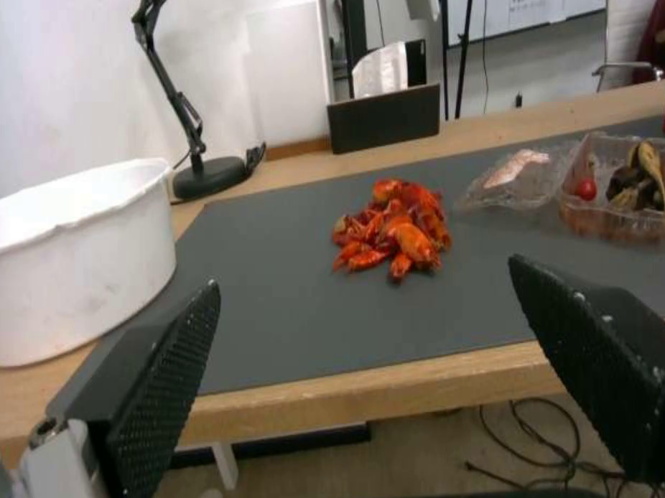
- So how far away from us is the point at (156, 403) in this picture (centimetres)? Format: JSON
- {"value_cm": 8.1}
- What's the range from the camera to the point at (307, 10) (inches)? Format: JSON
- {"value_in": 27.6}
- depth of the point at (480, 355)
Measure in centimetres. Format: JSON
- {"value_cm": 22.3}
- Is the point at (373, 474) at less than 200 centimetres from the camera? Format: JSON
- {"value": true}
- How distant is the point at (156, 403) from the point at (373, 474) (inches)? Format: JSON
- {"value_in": 42.0}
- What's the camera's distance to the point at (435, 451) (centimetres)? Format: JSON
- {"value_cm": 105.2}
